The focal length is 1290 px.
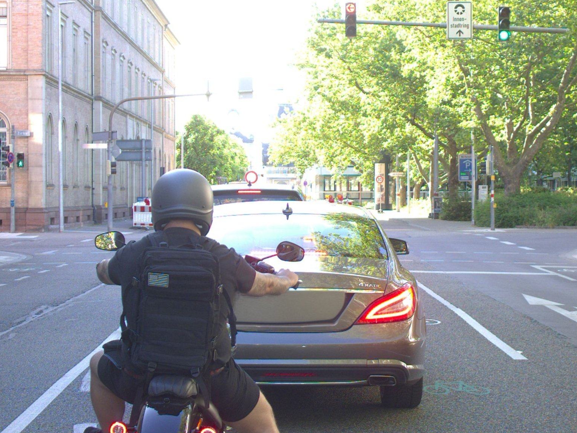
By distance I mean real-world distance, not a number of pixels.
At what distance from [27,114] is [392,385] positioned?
41.9 m

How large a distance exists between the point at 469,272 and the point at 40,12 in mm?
28050

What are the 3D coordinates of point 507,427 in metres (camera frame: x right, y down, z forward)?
(1.43, 1.37, 8.43)

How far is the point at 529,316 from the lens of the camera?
52.3 ft

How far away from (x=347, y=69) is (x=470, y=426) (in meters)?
69.9

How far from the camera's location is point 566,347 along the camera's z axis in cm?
1286

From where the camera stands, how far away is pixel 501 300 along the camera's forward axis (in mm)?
18518

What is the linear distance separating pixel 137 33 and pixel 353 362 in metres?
63.5

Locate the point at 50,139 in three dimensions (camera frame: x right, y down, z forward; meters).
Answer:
(-8.94, -2.85, 48.34)

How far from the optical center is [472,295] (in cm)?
1922

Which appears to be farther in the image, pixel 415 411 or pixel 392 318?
pixel 415 411

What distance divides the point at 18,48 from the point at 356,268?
4233cm

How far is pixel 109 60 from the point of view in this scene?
6077 centimetres

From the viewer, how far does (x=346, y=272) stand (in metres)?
8.01

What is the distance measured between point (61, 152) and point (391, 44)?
25.2 m

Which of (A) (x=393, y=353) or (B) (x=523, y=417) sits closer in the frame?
(A) (x=393, y=353)

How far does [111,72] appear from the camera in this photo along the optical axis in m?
60.8

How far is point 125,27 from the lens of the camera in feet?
216

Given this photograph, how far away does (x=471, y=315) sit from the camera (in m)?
16.0

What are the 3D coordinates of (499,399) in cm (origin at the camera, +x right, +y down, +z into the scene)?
(157, 135, 956)

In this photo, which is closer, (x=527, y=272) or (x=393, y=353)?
(x=393, y=353)

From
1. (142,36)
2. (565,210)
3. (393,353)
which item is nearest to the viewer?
(393,353)

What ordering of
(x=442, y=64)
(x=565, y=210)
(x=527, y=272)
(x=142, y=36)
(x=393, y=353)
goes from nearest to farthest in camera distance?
1. (x=393, y=353)
2. (x=527, y=272)
3. (x=565, y=210)
4. (x=442, y=64)
5. (x=142, y=36)
